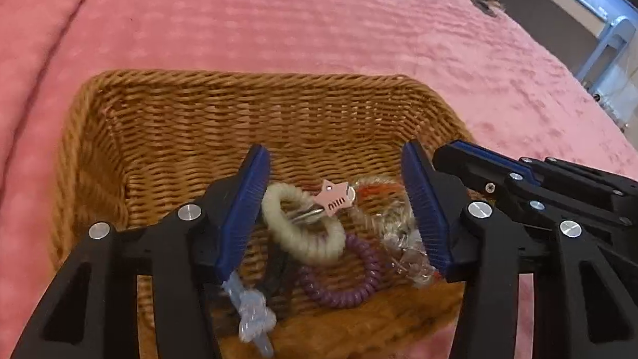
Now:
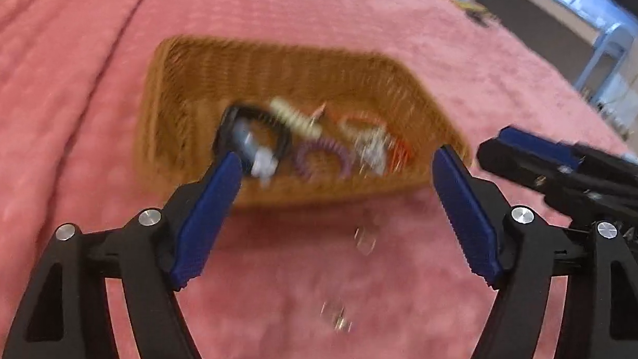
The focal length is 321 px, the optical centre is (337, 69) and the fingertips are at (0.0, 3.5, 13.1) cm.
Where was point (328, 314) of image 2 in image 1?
out of view
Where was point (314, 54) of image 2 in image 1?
[316, 86]
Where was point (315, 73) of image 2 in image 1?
[317, 112]
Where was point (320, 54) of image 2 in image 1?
[323, 85]
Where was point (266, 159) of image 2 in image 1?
[259, 308]
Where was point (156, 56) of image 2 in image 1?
[74, 108]
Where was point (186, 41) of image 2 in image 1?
[120, 82]
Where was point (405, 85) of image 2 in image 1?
[439, 121]
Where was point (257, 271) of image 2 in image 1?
out of view
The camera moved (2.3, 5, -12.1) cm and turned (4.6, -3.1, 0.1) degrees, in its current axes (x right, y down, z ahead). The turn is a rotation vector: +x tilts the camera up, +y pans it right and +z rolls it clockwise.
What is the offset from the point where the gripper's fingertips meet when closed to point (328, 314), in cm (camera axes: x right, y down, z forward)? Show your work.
Same point in image 1: out of view, so can't triangulate
Estimated depth ≈ 17.6 cm
Right of the camera ≈ -0.7 cm
Down from the camera ≈ 17.1 cm
Offset = (right, down, depth) - fingertips = (-0.7, 17.1, 17.6) - (0.0, 3.5, 13.1) = (-0.7, 13.6, 4.5) cm
If I closed now, would that point be between the fingertips? no
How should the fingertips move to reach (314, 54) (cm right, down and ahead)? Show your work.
Same point in image 1: (316, 86)
Lens distortion: small
Corrected for the turn = (316, 86) rotated by (-4.6, 3.1, -0.1) degrees = (333, 112)
Shift in y = 112 - 54 = 58 px
Pixels from centre = 112 - 69 = 43 px
Depth = (focal length × move down - pixels from centre × move ahead) / shift = (321 × 5 - 43 × (-12.1)) / 58 = (1605 - (-520.3)) / 58 = 2125.3 / 58 = 36.6 cm
Right of the camera = (x - centre x) × depth / focal length = (314 - 337) × 36.6 / 321 = -2.6 cm
Down from the camera = (y - centre y) × depth / focal length = (54 - 69) × 36.6 / 321 = -1.7 cm
Offset = (right, down, depth) - fingertips = (-2.6, -1.7, 36.6) - (0.0, 3.5, 13.1) = (-2.6, -5.2, 23.5) cm
If I closed now, would that point be between the fingertips? no
